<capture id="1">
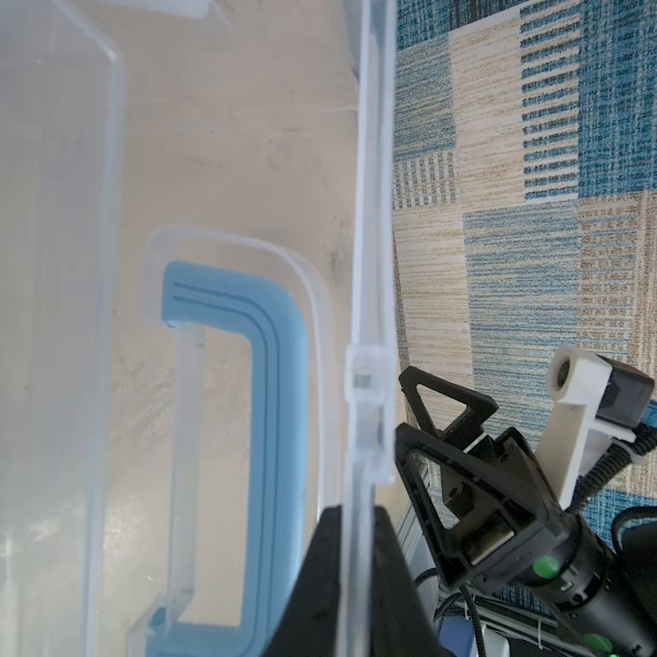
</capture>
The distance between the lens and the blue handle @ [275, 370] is 12 cm.
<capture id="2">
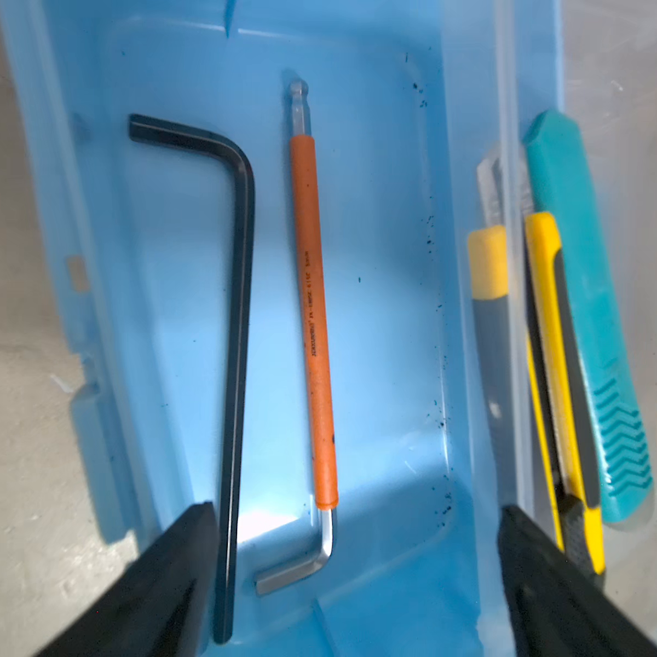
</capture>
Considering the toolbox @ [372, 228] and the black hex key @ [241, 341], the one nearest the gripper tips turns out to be the black hex key.
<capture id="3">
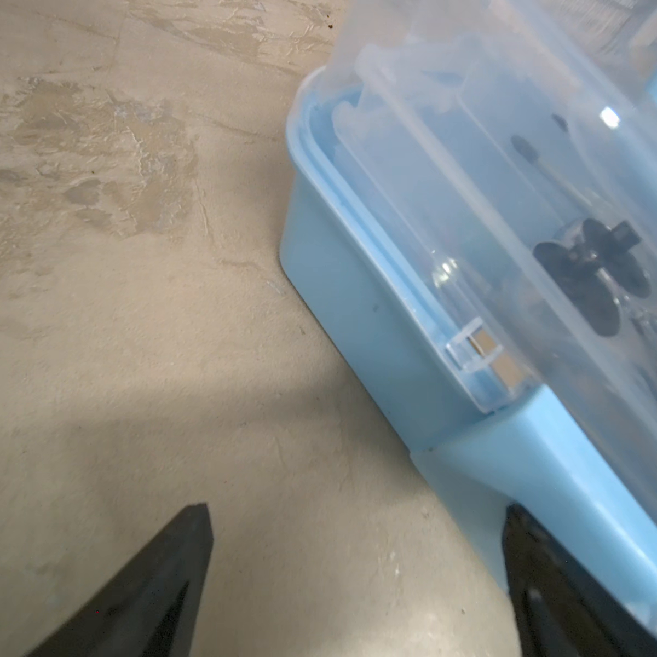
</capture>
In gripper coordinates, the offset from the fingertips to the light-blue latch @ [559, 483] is 5 cm right, 2 cm up and 0 cm back.
